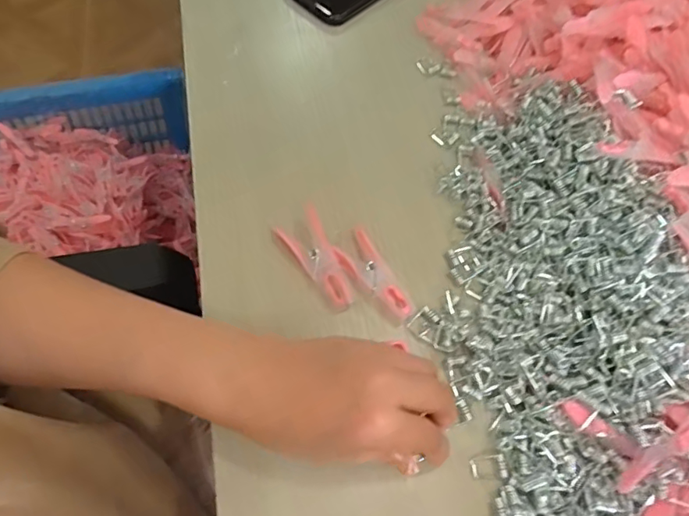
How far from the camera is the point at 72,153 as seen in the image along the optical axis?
2.701 ft

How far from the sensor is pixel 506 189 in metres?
0.429

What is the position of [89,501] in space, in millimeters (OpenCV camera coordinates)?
(-150, 144, 296)

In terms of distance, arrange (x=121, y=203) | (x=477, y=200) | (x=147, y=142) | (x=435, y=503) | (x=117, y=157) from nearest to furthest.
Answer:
(x=435, y=503)
(x=477, y=200)
(x=121, y=203)
(x=117, y=157)
(x=147, y=142)

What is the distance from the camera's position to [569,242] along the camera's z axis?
1.282 feet

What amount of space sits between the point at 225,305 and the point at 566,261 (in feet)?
0.816

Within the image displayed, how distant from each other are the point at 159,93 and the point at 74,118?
15.4 centimetres

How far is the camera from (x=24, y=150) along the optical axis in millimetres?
798

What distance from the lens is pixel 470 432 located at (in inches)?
13.53

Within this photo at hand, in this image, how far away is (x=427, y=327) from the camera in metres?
0.367

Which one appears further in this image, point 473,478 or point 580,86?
point 580,86

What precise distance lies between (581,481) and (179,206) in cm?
70.2

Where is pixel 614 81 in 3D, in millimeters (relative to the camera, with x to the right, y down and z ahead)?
(215, -141, 425)

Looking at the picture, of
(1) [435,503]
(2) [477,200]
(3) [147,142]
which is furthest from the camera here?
(3) [147,142]

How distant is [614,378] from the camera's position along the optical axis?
1.145ft

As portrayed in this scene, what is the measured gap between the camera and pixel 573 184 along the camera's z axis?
414 millimetres

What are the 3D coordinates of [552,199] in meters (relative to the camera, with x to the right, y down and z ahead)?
(0.161, -0.045, 0.409)

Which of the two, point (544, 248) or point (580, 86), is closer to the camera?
point (544, 248)

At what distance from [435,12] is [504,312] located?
1.049 ft

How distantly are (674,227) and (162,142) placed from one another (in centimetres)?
87.3

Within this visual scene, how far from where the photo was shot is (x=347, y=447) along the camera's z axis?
27.0 centimetres

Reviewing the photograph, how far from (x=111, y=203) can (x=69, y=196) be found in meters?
0.059

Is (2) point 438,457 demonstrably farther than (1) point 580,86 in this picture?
No
